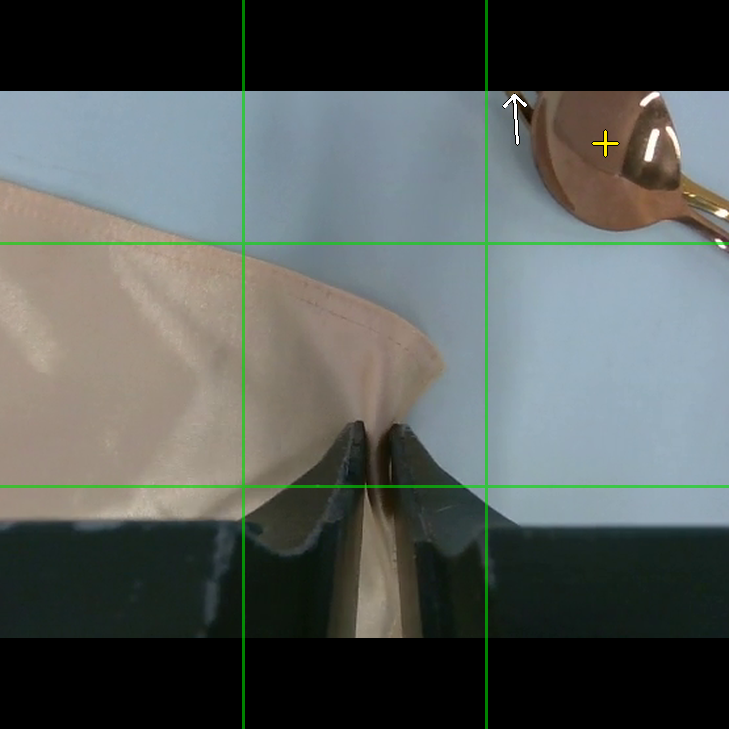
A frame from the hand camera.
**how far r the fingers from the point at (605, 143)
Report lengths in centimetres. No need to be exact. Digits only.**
11

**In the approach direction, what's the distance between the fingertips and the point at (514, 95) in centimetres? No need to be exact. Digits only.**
8

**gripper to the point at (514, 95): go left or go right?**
right

